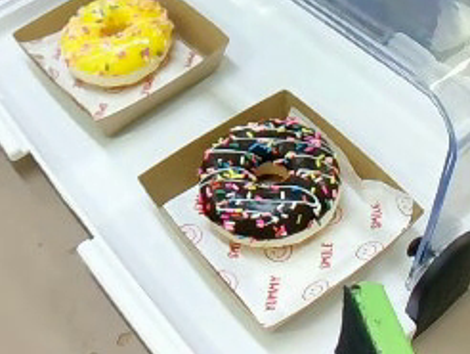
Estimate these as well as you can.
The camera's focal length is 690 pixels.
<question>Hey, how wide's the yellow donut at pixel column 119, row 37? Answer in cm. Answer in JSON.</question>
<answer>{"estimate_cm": 9.0}</answer>
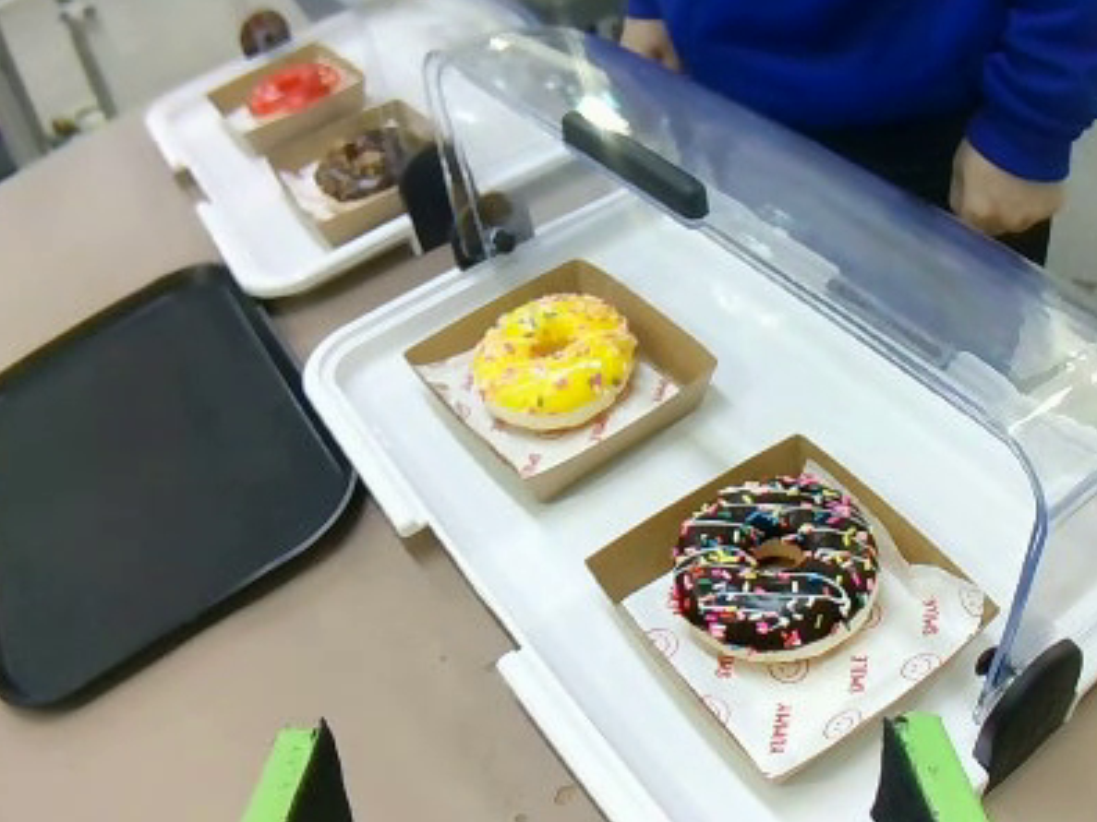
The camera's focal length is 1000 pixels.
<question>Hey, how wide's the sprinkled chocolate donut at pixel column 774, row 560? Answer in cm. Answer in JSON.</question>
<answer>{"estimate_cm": 8.9}</answer>
